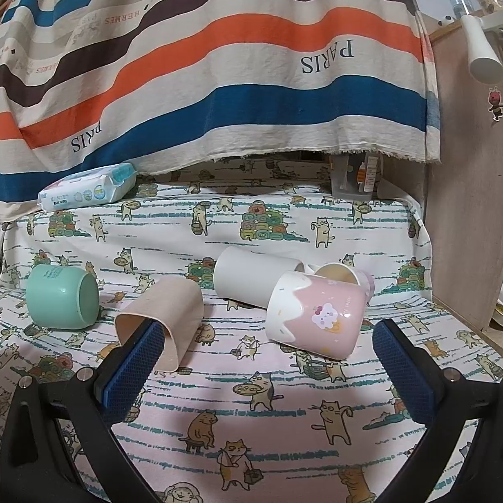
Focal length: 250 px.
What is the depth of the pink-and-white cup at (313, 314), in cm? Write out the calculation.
Physical size ≈ 9.2 cm
Endpoints: (268, 304), (361, 325)
Size in pixels = sqrt((361 - 268)^2 + (325 - 304)^2) = 95 px
Distance = focal length * physical size / size in pixels = 250 * 9.2 / 95 = 24.2 cm
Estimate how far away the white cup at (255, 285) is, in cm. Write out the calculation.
Physical size ≈ 7.2 cm
Endpoints: (251, 304), (262, 254)
Size in pixels = sqrt((262 - 251)^2 + (304 - 254)^2) = 51 px
Distance = focal length * physical size / size in pixels = 250 * 7.2 / 51 = 35.3 cm
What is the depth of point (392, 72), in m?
0.282
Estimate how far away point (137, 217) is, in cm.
37.5
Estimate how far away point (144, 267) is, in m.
0.405
